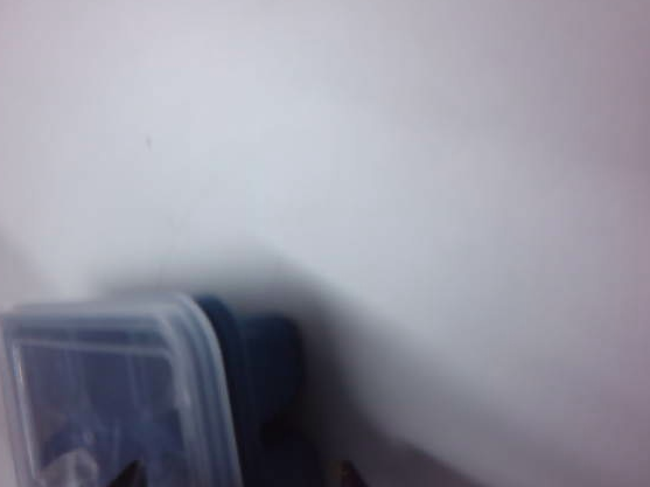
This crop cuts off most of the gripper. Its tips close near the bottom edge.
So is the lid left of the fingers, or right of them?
left
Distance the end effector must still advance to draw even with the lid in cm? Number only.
2.1
